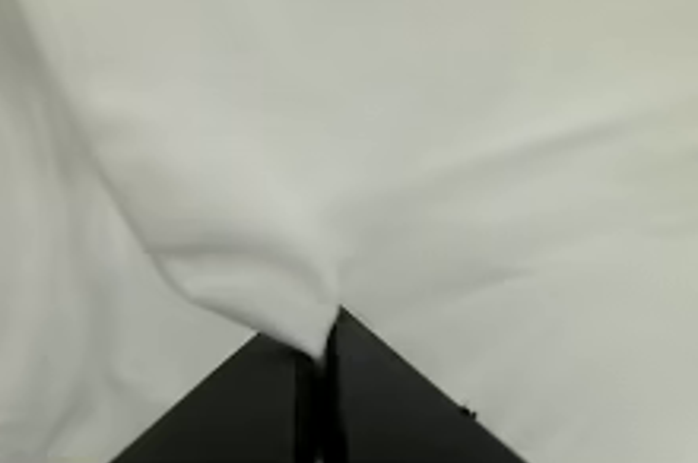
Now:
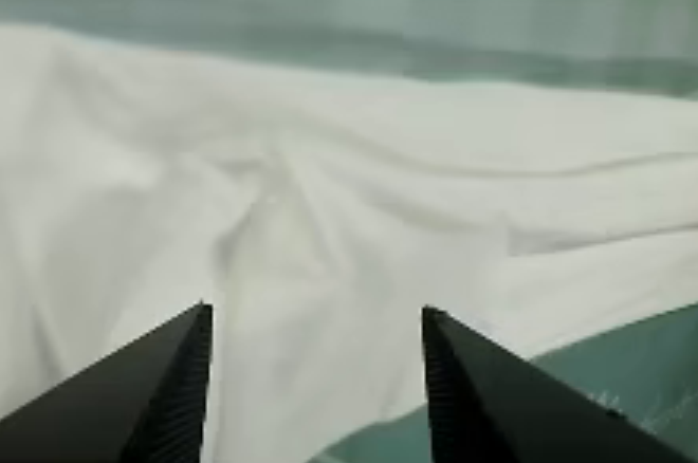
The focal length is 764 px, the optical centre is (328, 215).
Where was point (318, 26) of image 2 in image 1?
out of view
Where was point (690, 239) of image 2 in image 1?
out of view
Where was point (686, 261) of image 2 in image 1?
out of view
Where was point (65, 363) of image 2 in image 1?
[112, 246]
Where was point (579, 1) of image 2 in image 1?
out of view
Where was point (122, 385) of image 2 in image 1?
on the gripper
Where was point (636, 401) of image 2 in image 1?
out of view
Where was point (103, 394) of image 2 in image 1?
on the gripper
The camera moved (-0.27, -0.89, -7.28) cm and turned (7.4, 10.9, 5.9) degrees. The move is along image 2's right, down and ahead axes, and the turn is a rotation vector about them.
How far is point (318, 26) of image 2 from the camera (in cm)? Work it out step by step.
In image 1: out of view, so can't triangulate
Depth by eye ≈ 27.7 cm
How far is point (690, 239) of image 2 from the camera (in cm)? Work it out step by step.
In image 1: out of view, so can't triangulate
Depth by eye ≈ 53.9 cm
